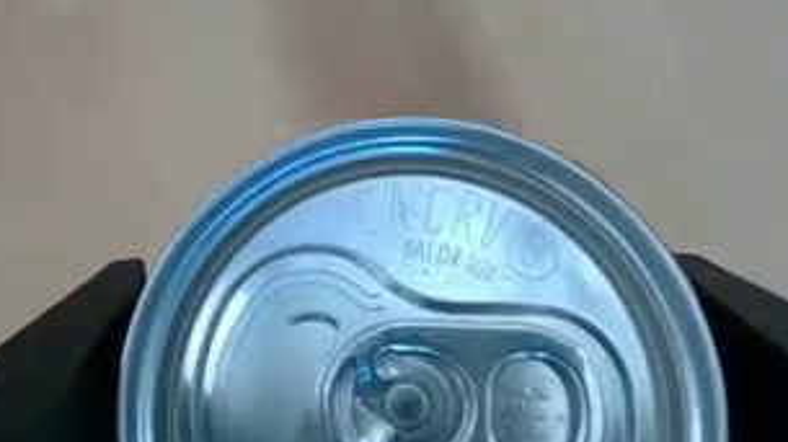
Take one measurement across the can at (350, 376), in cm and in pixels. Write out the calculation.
Real size ≈ 5.3 cm
Endpoints: (122, 376), (719, 376)
Size in the image = 719 − 122 = 597 px
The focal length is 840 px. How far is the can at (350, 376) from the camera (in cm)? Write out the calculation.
Distance from the camera = focal length × real size / size in the image = 840 × 5.3 / 597 = 7.5 cm
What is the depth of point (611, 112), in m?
0.406
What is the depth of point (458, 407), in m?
0.072
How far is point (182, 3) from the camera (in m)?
0.412
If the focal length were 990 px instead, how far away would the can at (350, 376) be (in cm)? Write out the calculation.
Distance from the camera = focal length × real size / size in the image = 990 × 5.3 / 597 = 8.8 cm
